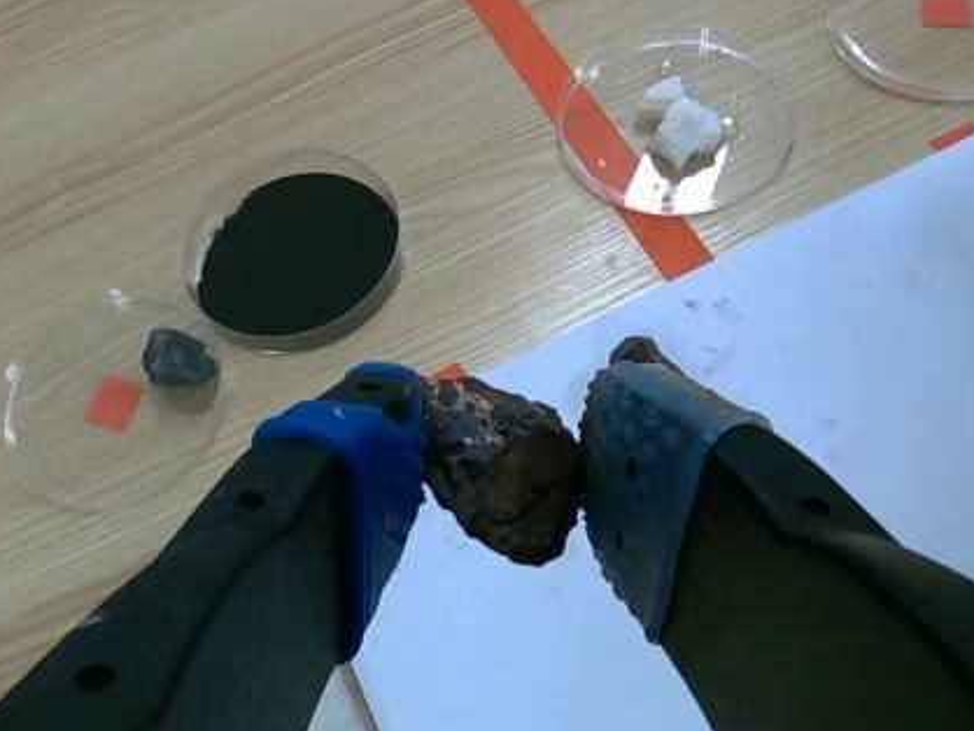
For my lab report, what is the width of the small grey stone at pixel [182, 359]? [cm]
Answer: 2.6 centimetres
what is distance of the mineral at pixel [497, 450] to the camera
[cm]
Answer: 14.4 centimetres
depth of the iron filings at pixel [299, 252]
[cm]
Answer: 37.1 centimetres
